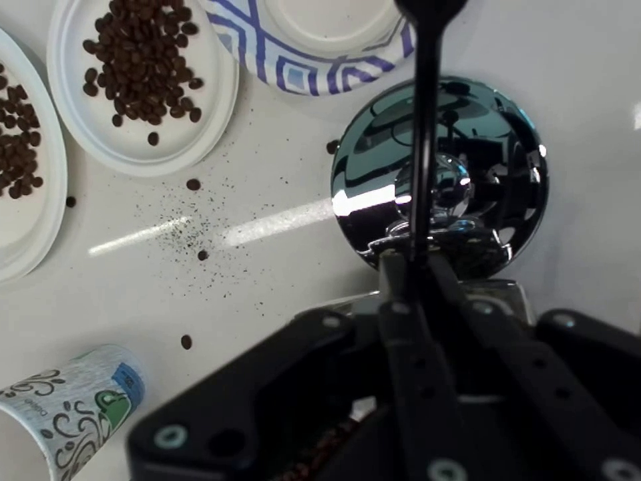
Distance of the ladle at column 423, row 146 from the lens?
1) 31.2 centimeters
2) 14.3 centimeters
2) 14.3 centimeters
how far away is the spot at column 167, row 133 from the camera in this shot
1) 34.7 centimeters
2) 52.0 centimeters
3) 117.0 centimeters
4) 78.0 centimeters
1) 34.7 centimeters
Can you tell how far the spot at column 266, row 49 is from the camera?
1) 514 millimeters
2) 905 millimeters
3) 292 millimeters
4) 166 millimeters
3) 292 millimeters
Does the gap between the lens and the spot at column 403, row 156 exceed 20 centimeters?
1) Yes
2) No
1) Yes
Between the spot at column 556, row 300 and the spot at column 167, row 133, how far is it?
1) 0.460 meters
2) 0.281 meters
2) 0.281 meters
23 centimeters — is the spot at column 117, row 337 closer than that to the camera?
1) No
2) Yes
1) No
